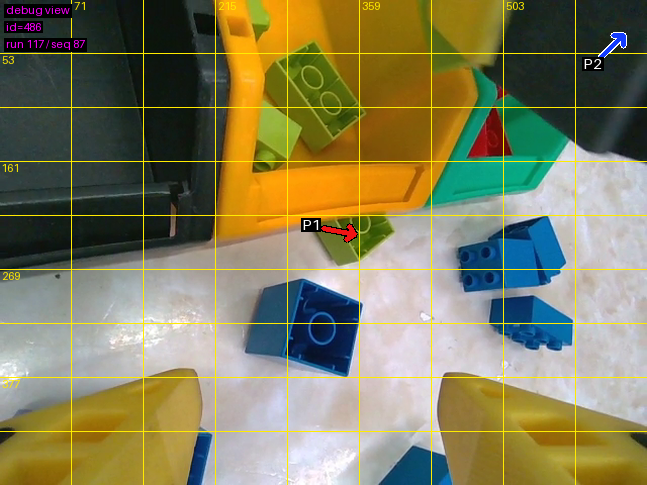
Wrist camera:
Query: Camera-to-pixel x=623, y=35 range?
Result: 8.4 cm.
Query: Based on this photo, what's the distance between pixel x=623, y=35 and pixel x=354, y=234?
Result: 13.6 cm.
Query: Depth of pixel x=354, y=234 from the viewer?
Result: 20.6 cm.
